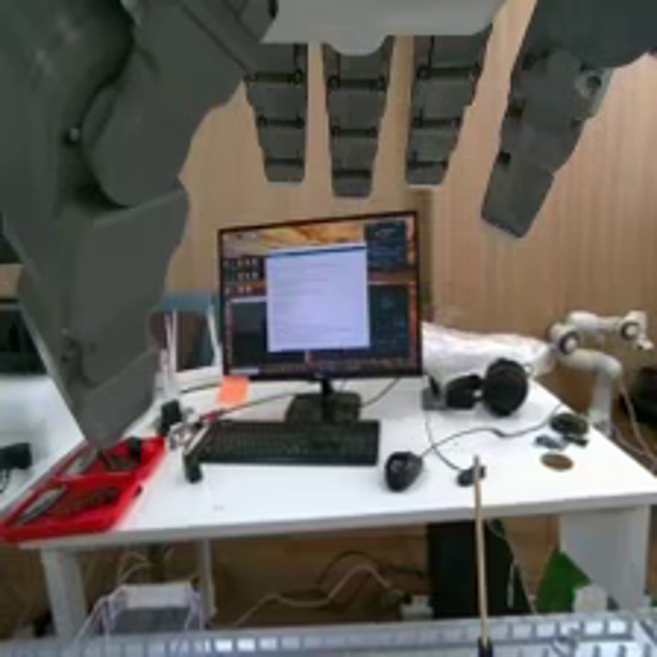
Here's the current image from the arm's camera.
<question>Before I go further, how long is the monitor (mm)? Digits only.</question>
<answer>515</answer>
